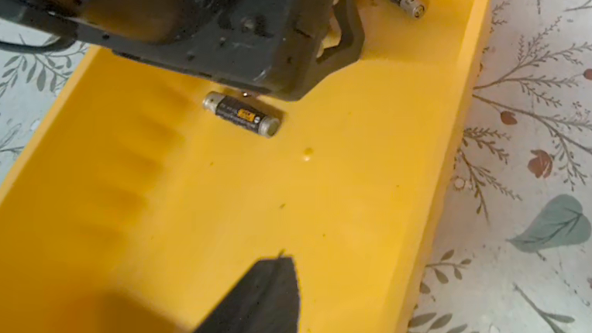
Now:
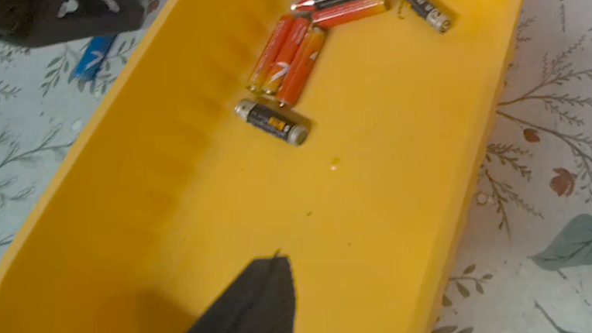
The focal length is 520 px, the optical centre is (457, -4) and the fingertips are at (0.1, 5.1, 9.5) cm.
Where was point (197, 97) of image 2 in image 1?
[162, 91]
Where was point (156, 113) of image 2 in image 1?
[120, 109]
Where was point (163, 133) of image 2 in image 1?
[128, 129]
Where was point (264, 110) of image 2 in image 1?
[234, 102]
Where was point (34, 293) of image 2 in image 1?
out of view
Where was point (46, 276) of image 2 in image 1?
[0, 280]
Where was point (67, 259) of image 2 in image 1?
[24, 262]
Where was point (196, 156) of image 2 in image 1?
[163, 152]
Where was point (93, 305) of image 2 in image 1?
[52, 309]
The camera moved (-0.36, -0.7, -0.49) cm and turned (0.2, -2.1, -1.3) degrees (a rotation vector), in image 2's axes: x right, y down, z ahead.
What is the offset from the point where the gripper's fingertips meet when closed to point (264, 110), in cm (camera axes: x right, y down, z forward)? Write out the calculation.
In image 1: (234, 102)
Lens distortion: small, but non-square pixels can throw off triangulation
Depth ≈ 27.4 cm
Right of the camera ≈ -10.2 cm
Down from the camera ≈ 5.6 cm
Offset = (right, down, depth) − fingertips = (-10.2, 5.6, 27.4) − (0.1, 5.1, 9.5) = (-10.3, 0.5, 17.9) cm
Would the fingertips close on that exact spot? no
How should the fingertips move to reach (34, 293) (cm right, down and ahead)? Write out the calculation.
In image 1: out of view, so can't triangulate
Depth ≈ 20.2 cm
Right of the camera ≈ -16.5 cm
Down from the camera ≈ 10.8 cm
Offset = (right, down, depth) − fingertips = (-16.5, 10.8, 20.2) − (0.1, 5.1, 9.5) = (-16.6, 5.7, 10.7) cm
Would the fingertips close on that exact spot? no
